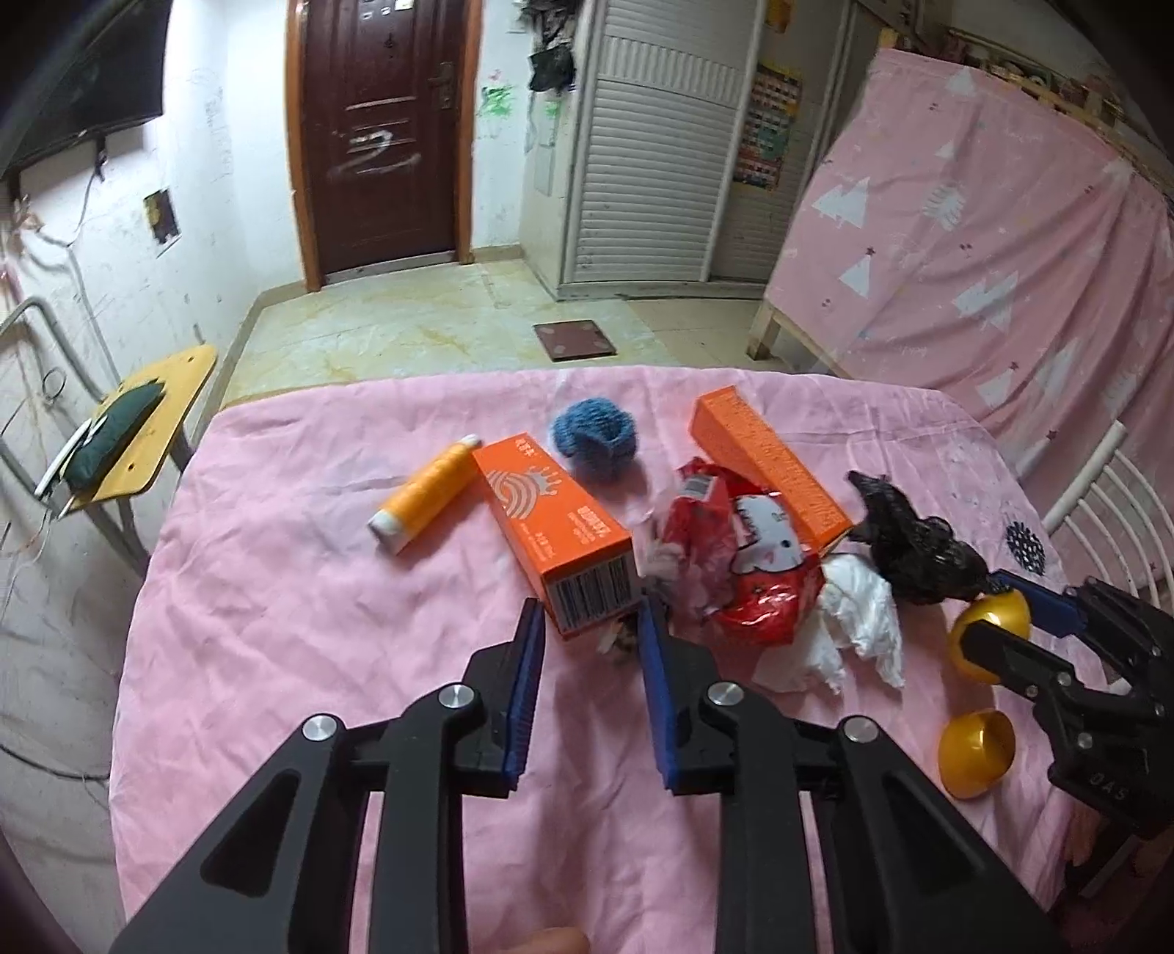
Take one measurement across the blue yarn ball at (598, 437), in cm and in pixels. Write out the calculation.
Physical span ≈ 3.5 cm
Edges: (566, 410), (628, 463)
Apparent span = √((628 - 566)² + (463 - 410)²) = 82 px
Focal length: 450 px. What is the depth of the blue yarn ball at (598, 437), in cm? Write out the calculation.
Depth = focal length · physical span / apparent span = 450 · 3.5 / 82 = 19.2 cm
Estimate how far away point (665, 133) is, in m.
1.361
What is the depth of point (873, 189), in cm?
100.8
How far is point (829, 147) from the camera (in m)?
1.532
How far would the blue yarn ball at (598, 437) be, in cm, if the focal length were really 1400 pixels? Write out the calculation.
Depth = focal length · physical span / apparent span = 1400 · 3.5 / 82 = 59.8 cm
